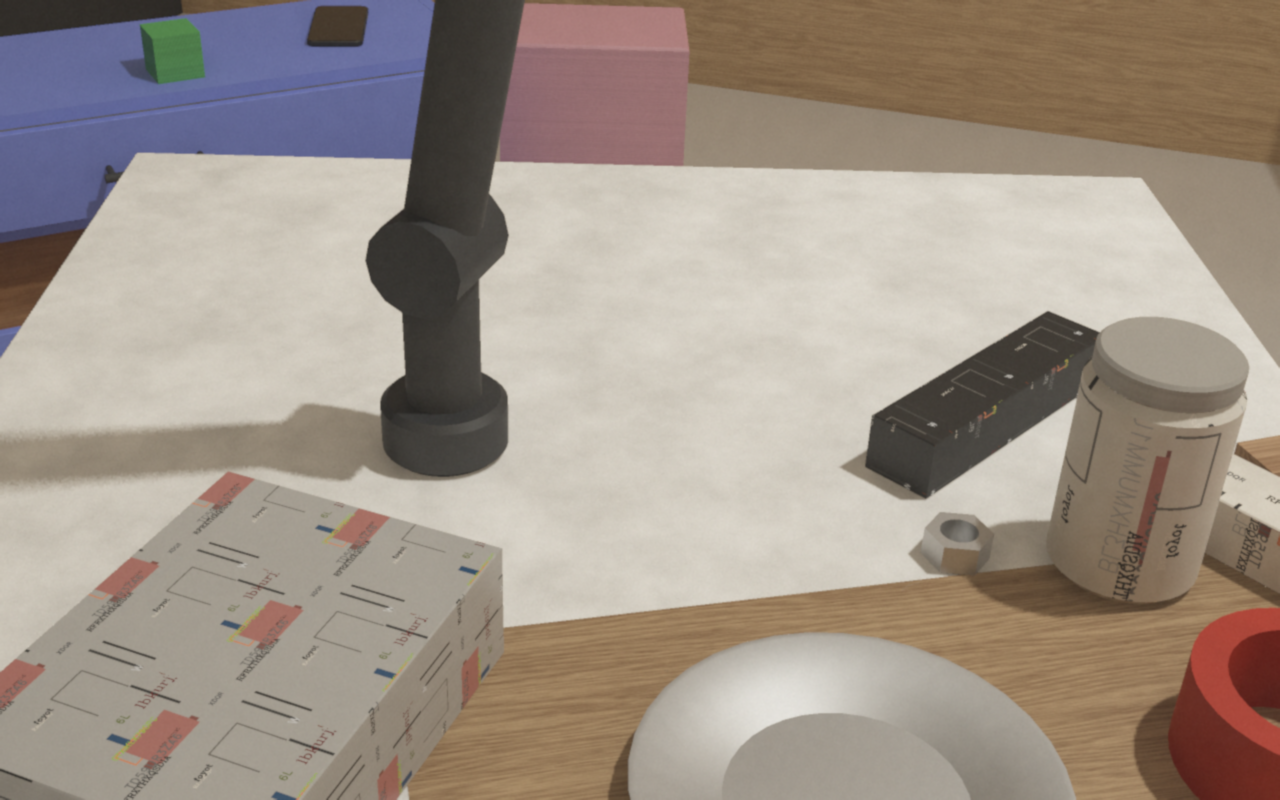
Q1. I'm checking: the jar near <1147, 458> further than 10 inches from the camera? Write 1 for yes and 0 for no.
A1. 1

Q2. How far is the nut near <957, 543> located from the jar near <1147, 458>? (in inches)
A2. 4.4 inches

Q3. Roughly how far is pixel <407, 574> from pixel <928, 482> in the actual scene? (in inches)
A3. 12.6 inches

